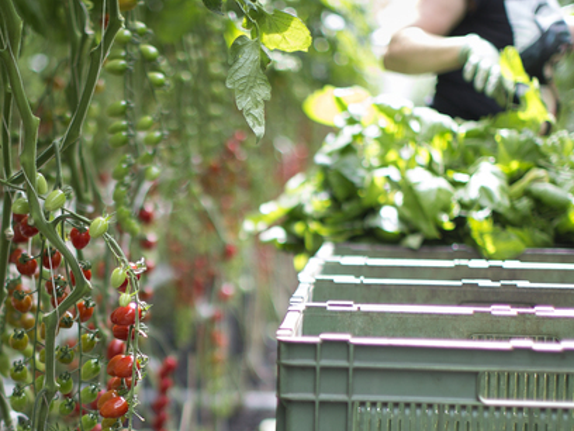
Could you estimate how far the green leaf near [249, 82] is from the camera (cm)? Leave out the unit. 164.2
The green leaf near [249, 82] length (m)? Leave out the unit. 0.120
